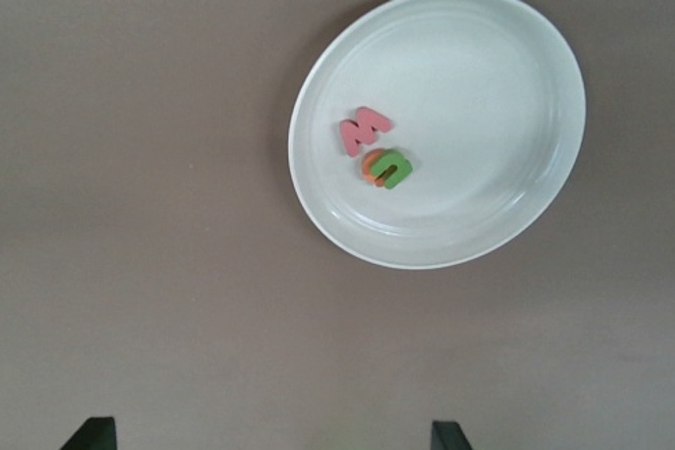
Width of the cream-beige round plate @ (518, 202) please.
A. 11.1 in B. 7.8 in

B

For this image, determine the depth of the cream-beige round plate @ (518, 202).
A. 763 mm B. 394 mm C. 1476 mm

B

